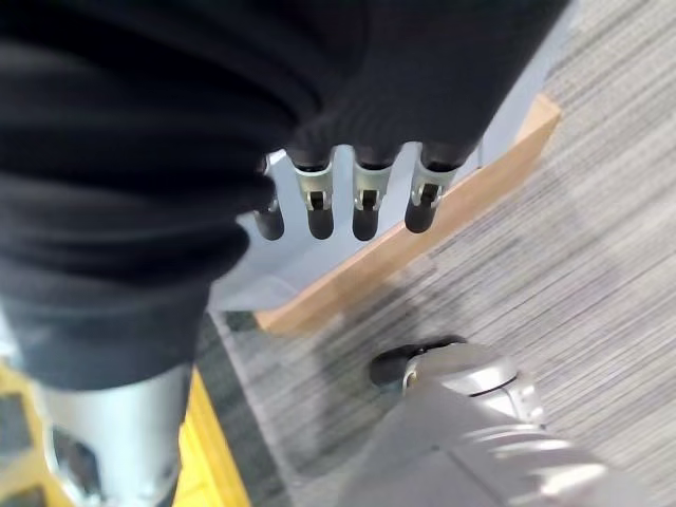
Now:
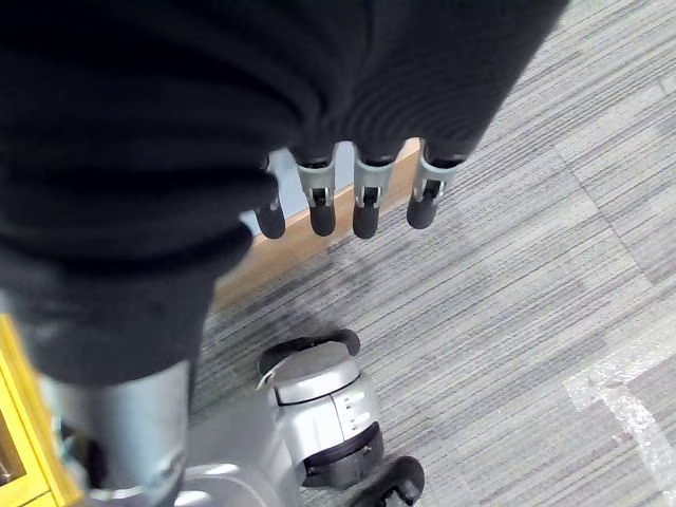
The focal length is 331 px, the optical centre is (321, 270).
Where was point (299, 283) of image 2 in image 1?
[404, 290]
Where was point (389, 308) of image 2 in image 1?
[503, 309]
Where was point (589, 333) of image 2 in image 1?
out of view
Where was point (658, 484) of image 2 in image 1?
out of view
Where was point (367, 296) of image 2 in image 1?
[477, 298]
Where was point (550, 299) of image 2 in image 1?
out of view
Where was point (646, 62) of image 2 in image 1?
out of view
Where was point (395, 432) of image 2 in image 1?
hidden
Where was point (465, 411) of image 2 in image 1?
[610, 418]
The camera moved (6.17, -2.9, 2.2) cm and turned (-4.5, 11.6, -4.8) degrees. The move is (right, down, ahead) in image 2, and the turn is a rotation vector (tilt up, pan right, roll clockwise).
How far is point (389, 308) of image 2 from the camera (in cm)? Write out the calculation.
In image 1: (503, 309)
Lens distortion: small
Without the rotation = (503, 309) rotated by (4.5, -11.6, 4.8) degrees = (420, 292)
Disparity in x = 420 - 389 = 31 px
Pixels from centre = 420 - 321 = 99 px
Depth = (focal length * move right - pixels from centre * move ahead) / disparity = (331 * 6.17 - 99 * 2.2) / 31 = (2042.27 - 217.8) / 31 = 1824.47 / 31 = 58.9 cm
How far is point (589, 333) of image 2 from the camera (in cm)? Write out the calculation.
In image 1: out of view, so can't triangulate
Depth by eye ~ 55.1 cm
